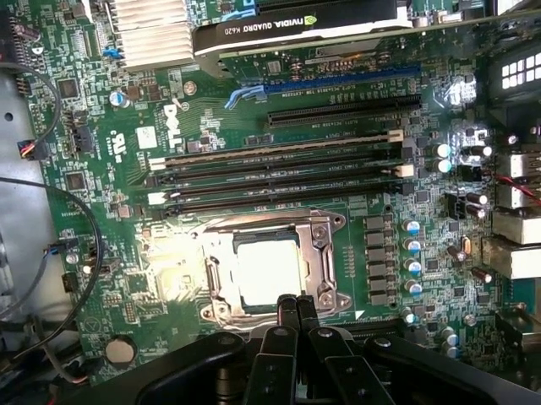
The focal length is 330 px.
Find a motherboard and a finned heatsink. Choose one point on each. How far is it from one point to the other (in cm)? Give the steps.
Motherboard: pixel (245, 177), depth ~ 21.3 cm
Finned heatsink: pixel (153, 31), depth ~ 19.3 cm
Gap across the image ~ 9.9 cm
Depth gap = 21.3 - 19.3 = 2.0 cm
Total distance = sqrt(gap across the image**2 + depth gap**2) = sqrt(9.9**2 + 2.0**2) = 10.1 cm
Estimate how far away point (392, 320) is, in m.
0.226
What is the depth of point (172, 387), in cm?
8.2
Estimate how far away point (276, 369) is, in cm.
8.3
